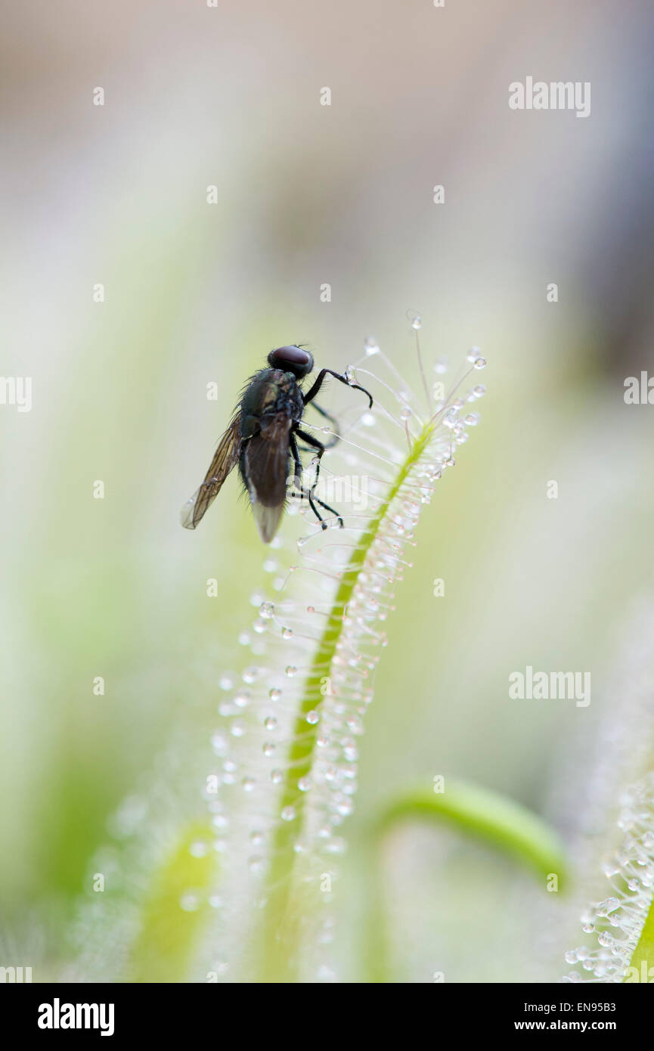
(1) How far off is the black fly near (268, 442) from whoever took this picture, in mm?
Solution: 50 millimeters or so.
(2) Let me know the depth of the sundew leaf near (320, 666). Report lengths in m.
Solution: Somewhere near 0.042 meters.
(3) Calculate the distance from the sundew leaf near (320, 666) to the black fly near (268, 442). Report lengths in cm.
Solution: roughly 1.1 centimeters
